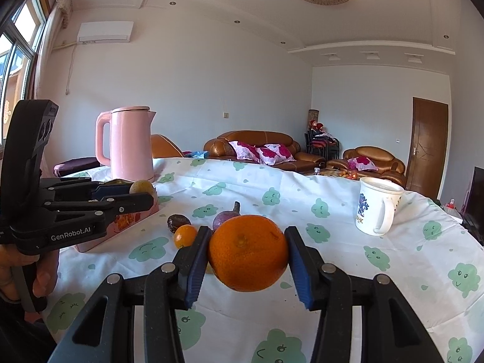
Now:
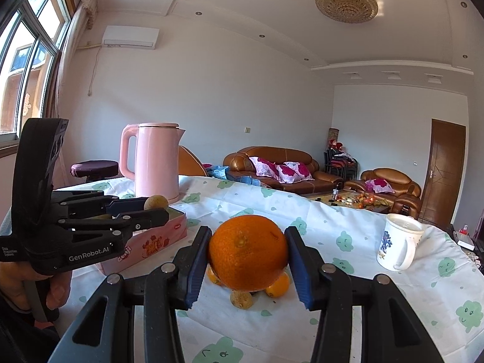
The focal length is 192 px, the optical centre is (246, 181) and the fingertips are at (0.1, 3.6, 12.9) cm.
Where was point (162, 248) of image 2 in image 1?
[134, 223]
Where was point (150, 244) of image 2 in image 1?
[121, 218]
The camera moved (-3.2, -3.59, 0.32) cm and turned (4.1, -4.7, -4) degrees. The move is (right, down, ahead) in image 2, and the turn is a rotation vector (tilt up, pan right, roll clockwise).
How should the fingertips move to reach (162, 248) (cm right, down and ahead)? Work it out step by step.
Match in image 1: (134, 223)
Lens distortion: too large to triangulate
Depth by eye ≈ 30.5 cm
Right of the camera ≈ -15.0 cm
Down from the camera ≈ 12.1 cm
Offset = (right, down, depth) - fingertips = (-15.0, 12.1, 30.5) - (0.1, 3.6, 12.9) = (-15.1, 8.5, 17.6) cm
Between the fingers? no
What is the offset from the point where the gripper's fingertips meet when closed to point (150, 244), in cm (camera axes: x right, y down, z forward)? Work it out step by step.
Match in image 1: (121, 218)
Lens distortion: too large to triangulate
Depth by eye ≈ 27.7 cm
Right of the camera ≈ -15.9 cm
Down from the camera ≈ 10.5 cm
Offset = (right, down, depth) - fingertips = (-15.9, 10.5, 27.7) - (0.1, 3.6, 12.9) = (-16.0, 6.9, 14.8) cm
Between the fingers? no
